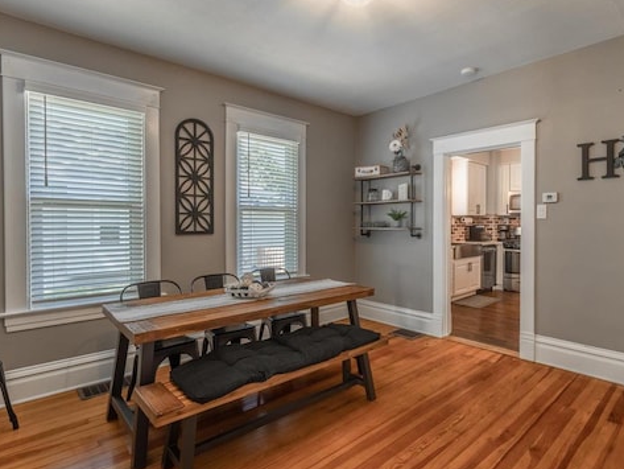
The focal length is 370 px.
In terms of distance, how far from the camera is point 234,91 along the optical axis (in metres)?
3.81

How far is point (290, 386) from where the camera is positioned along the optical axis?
2.91 metres

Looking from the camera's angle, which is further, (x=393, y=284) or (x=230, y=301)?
(x=393, y=284)

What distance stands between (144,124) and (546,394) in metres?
3.88

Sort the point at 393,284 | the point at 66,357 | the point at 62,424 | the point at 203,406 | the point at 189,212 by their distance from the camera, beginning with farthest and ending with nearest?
the point at 393,284, the point at 189,212, the point at 66,357, the point at 62,424, the point at 203,406

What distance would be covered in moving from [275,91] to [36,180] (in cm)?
230

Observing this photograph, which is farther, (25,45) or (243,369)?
(25,45)

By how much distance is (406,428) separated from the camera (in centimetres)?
224

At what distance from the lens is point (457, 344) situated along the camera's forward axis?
12.1ft

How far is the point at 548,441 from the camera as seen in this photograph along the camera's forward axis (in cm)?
200

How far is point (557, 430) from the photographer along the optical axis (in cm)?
210

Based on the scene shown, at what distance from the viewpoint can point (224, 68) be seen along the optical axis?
11.5 ft

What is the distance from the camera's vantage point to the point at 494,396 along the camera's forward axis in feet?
8.39

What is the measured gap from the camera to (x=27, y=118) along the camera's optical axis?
9.31 ft

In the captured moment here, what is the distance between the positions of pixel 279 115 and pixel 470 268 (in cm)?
399

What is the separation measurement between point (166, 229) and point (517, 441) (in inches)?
123

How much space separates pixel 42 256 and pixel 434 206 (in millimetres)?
3525

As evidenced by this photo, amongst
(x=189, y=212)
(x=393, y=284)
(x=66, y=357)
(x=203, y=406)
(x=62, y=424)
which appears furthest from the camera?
(x=393, y=284)

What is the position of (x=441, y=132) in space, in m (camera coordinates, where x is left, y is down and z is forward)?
(-1.43, -1.12, 3.87)

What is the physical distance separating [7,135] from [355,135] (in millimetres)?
3512

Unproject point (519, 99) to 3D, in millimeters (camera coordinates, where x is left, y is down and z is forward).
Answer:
(-1935, -1255, 3193)

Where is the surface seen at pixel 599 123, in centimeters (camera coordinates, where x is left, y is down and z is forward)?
(-233, -90, 271)
